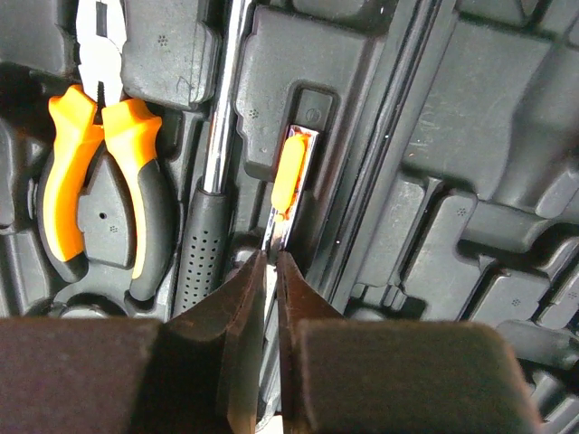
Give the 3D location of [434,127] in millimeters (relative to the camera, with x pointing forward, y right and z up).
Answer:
(132, 56, 33)

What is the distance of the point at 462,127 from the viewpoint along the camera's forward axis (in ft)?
0.431

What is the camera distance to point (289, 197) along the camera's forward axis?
135 millimetres

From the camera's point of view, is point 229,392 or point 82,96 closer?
point 229,392

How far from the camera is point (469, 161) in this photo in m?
0.136

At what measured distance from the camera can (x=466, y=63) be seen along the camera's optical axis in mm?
123

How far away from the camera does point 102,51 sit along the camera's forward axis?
124mm

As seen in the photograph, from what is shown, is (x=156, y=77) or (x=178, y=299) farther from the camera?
(x=178, y=299)

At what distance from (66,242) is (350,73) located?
0.460 ft

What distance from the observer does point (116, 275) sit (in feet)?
0.596

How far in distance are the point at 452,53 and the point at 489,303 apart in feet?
0.337

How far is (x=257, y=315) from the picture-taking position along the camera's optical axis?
0.114m

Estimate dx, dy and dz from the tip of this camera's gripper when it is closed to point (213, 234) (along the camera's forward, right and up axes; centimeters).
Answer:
(0.3, -2.5, 1.1)

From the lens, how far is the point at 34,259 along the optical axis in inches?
6.31

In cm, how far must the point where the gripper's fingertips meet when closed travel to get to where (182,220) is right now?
4.5

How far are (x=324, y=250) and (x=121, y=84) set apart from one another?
9.8 cm

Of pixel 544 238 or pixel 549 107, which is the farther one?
pixel 544 238

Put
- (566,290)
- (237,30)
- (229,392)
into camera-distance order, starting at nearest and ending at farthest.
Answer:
(229,392) < (237,30) < (566,290)

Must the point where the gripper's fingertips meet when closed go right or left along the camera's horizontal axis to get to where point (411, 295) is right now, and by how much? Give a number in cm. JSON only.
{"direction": "right", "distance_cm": 6.0}

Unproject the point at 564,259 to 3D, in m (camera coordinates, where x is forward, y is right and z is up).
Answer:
(0.143, 0.115, -0.018)

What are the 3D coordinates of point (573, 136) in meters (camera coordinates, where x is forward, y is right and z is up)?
(0.130, 0.107, 0.029)

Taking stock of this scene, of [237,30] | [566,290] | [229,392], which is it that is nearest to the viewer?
[229,392]

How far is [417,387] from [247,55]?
11.4 centimetres

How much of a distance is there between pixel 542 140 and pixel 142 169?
6.11 inches

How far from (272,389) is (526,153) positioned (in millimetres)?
155

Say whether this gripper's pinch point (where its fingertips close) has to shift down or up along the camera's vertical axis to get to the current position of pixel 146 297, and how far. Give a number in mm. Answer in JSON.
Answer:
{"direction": "down", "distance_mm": 20}

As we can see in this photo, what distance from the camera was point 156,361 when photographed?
36 millimetres
